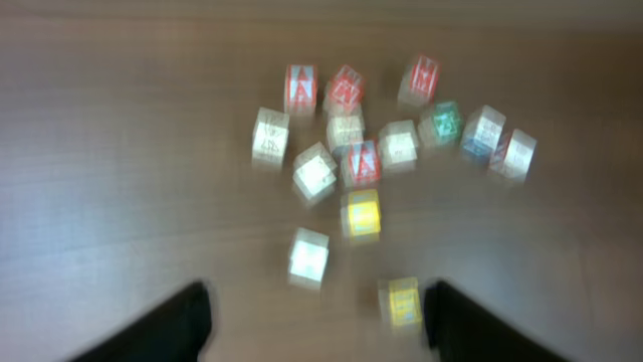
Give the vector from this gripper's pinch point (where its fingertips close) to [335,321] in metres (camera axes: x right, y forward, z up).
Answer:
(0.013, 0.222, -0.102)

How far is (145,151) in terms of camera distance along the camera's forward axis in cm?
31.9

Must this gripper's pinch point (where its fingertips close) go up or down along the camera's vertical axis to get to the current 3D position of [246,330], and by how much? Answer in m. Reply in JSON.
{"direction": "down", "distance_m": 0.104}

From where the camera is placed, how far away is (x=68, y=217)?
296 millimetres

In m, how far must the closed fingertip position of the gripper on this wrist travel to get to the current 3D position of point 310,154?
0.231

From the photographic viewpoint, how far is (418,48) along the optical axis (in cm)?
39.8

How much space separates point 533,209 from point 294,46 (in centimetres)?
33.7

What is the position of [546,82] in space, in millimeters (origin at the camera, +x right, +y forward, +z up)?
(293, 422, 129)

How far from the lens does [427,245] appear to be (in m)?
0.349

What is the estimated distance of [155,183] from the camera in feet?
1.032

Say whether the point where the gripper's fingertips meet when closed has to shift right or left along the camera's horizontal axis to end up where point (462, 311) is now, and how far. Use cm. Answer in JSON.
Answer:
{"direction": "right", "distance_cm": 3.3}

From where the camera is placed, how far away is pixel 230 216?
1.051 feet

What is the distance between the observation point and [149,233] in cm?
30.4

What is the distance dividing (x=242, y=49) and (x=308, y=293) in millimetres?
268

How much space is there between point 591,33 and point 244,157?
19.94 inches

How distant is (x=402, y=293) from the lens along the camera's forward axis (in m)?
0.304

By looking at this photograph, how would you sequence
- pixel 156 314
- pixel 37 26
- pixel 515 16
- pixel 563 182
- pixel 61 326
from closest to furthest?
1. pixel 156 314
2. pixel 61 326
3. pixel 37 26
4. pixel 563 182
5. pixel 515 16

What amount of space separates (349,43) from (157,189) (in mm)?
265

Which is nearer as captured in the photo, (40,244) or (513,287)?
(40,244)

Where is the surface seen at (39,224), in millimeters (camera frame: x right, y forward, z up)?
(-255, 291, -39)

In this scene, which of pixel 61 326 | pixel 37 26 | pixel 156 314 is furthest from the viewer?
pixel 37 26

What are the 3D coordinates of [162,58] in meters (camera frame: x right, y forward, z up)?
(-0.168, 0.341, 0.129)

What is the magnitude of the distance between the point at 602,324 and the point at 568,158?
195 mm

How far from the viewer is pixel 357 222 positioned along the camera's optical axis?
31.8 cm

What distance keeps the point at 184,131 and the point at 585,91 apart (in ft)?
1.660

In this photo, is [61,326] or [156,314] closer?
[156,314]

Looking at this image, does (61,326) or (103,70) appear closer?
(61,326)
